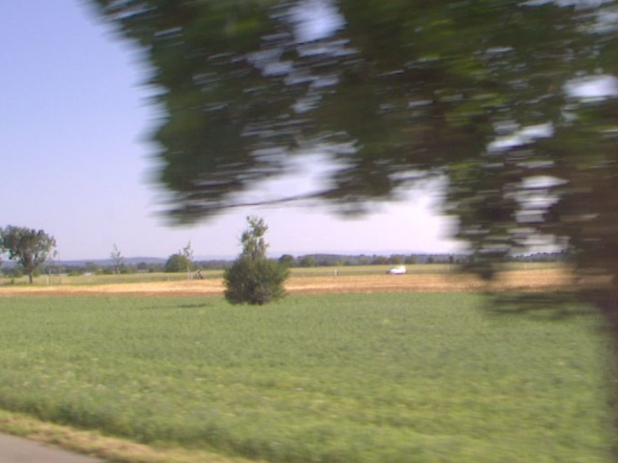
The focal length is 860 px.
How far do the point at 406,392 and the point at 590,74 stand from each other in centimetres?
1666

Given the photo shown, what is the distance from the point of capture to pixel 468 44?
350cm

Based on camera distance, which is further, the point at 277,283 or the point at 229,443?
the point at 277,283

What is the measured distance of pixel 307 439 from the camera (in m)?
14.2

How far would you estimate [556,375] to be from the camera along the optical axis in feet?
65.1

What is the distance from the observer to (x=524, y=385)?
19206mm

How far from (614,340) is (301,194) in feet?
5.67

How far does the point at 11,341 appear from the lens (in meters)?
35.3

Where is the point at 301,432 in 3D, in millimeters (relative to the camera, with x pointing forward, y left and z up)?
(14861, 123, -3351)

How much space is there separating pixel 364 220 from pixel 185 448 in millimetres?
11460

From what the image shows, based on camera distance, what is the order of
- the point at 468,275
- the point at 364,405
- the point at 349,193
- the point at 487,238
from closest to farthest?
1. the point at 349,193
2. the point at 468,275
3. the point at 487,238
4. the point at 364,405

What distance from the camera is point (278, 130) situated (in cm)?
379

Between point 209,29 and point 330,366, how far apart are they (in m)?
20.2

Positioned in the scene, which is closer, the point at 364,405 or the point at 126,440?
the point at 126,440

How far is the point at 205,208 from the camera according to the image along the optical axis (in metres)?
4.25

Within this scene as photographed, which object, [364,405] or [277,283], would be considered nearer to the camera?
[364,405]

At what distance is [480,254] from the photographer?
530 cm

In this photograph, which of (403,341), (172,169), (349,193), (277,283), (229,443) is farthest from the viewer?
(277,283)

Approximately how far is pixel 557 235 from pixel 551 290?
0.32 m

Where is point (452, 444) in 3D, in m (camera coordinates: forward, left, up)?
(13.67, -2.32, -3.32)

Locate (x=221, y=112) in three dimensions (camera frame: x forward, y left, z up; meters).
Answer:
(3.80, 0.37, 0.49)

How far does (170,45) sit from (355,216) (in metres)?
1.21

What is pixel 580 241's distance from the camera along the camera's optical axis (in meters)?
4.75
